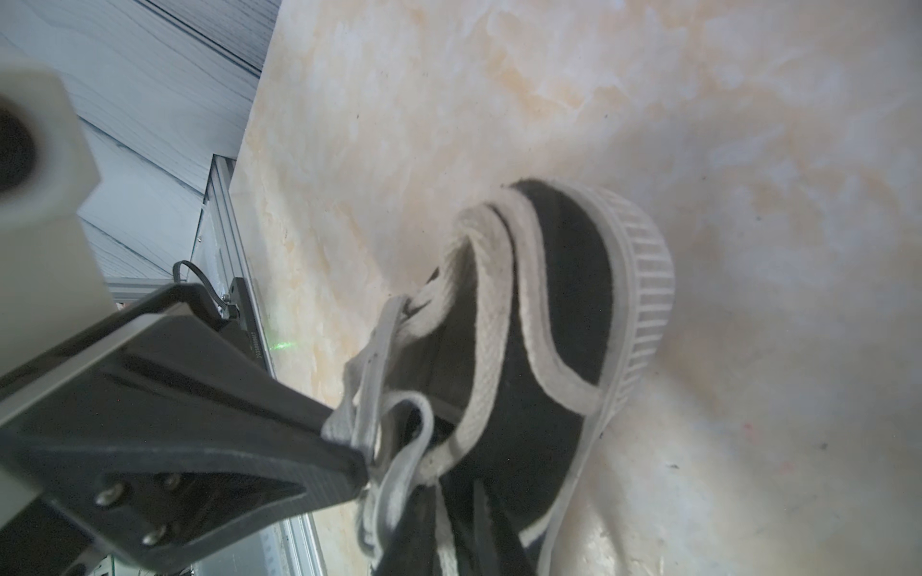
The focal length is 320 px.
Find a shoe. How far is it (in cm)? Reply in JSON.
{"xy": [497, 368], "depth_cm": 7.6}
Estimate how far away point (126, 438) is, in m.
0.07
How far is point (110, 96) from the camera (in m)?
0.39
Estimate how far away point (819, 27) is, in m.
0.09
